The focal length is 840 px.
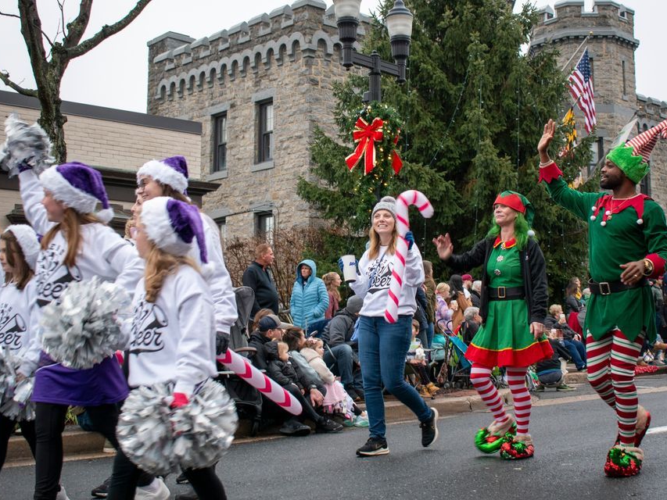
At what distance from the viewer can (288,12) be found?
25792 millimetres

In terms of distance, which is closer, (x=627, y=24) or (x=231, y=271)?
(x=231, y=271)

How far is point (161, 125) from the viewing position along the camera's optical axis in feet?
69.3

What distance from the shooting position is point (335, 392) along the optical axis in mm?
9541

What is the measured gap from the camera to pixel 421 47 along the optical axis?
22.1 meters

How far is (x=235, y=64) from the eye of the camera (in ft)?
90.8

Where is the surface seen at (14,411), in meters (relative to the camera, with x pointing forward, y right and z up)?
(4.90, -1.88, -0.95)

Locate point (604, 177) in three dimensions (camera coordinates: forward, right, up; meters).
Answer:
(6.35, 2.05, 0.55)

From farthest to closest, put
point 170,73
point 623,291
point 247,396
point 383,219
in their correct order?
point 170,73
point 247,396
point 383,219
point 623,291

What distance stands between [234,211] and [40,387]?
22.9 m

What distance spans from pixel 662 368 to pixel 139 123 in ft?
43.8

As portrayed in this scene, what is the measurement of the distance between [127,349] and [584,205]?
3956mm

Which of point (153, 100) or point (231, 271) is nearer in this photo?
point (231, 271)

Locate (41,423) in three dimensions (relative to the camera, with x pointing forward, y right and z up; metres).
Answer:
(4.25, -1.49, -0.89)

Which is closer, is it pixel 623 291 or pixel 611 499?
pixel 611 499

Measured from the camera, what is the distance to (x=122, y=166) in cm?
2007

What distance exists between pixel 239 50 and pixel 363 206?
14271mm

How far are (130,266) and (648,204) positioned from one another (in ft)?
12.4

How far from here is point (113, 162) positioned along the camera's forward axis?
65.5ft

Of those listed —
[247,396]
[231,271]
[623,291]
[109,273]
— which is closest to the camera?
[109,273]

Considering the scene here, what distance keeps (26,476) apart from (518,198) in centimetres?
452

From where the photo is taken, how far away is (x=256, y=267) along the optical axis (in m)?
11.3

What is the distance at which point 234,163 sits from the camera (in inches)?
1078
